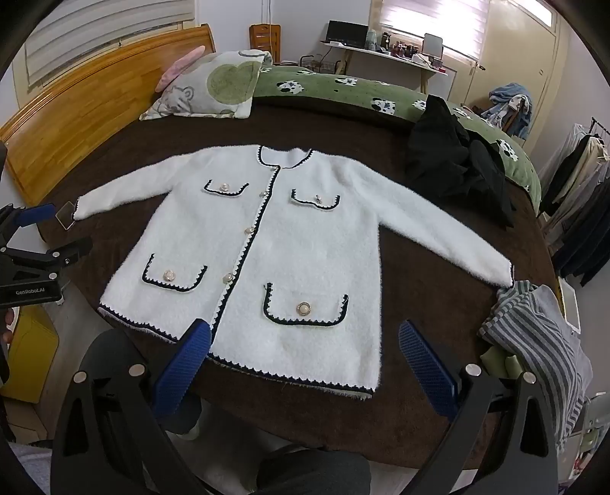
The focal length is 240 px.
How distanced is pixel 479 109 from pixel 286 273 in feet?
7.287

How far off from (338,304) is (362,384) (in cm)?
13.2

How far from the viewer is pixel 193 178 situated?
0.543 meters

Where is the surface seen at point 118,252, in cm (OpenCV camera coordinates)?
(-41.0, -0.3, 40.1)

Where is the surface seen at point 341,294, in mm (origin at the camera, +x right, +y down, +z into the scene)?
(61, 66, 374)

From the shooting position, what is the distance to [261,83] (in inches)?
32.61

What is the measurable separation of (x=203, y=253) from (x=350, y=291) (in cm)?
27.2

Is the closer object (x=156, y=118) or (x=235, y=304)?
(x=235, y=304)

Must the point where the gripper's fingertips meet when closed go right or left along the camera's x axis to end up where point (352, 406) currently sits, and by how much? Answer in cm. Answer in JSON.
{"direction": "right", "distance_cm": 6.8}

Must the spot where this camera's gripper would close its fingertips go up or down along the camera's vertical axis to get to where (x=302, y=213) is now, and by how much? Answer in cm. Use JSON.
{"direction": "up", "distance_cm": 12.1}

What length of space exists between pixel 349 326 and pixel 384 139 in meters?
0.713

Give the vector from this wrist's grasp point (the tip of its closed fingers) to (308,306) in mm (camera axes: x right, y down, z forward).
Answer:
(6, 45, 228)

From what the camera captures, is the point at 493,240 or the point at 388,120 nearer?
the point at 493,240

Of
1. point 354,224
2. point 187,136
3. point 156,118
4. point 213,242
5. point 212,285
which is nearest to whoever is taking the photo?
point 212,285

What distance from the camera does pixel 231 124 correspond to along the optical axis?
77.9cm

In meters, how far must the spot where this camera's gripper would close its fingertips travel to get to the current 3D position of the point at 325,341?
0.217

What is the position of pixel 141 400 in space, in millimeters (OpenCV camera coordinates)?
(-51, 46, 49)

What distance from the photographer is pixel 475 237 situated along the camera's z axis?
0.481 metres

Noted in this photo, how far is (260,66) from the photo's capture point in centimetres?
76.3

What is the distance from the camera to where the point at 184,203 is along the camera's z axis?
48.4 cm

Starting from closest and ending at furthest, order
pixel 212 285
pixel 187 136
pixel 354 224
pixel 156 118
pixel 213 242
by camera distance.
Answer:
pixel 212 285 < pixel 213 242 < pixel 354 224 < pixel 187 136 < pixel 156 118

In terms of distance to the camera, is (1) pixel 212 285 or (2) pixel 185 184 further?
(2) pixel 185 184

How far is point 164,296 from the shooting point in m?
0.345

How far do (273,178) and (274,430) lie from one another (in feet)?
1.726

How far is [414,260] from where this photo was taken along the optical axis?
0.443 m

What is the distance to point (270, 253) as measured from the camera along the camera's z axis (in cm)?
41.8

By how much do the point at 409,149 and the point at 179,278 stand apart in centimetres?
69.0
